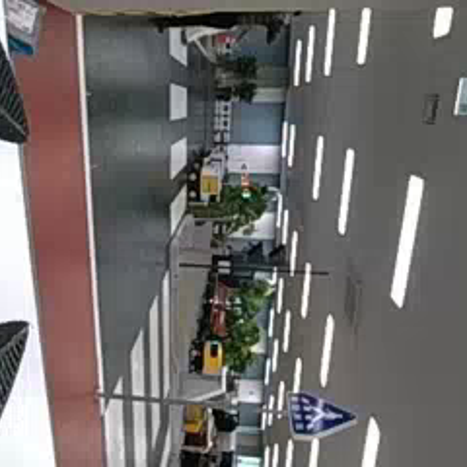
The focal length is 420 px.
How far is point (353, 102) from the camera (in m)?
6.207
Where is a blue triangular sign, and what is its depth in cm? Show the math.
Location: (320, 419)
Endpoints: (288, 416), (355, 416)
Size in the image = 355 - 288 = 67 px
True size ≈ 49.0 cm
Distance from the camera = focal length * true size / size in the image = 420 * 49.0 / 67 = 307.2 cm
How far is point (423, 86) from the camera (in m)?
3.800
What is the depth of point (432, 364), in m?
3.368
